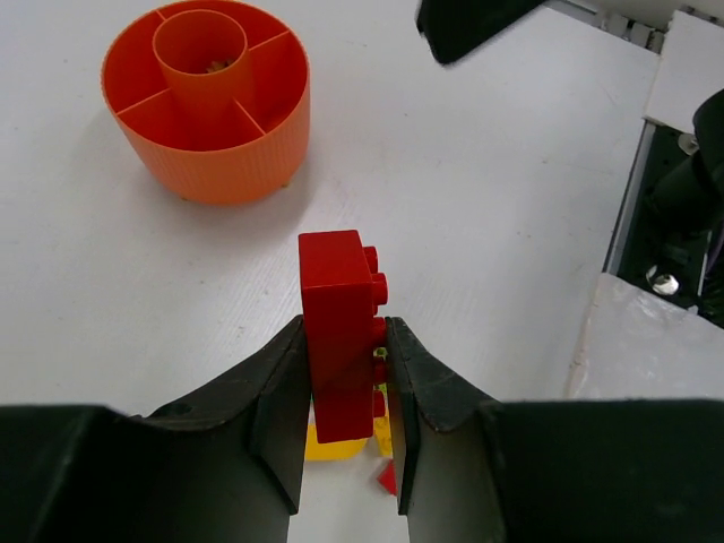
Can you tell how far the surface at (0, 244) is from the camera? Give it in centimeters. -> 35.3 centimeters
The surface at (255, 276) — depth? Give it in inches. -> 14.4 inches
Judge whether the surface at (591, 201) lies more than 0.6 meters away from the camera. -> no
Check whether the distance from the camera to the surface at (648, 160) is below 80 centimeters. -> yes
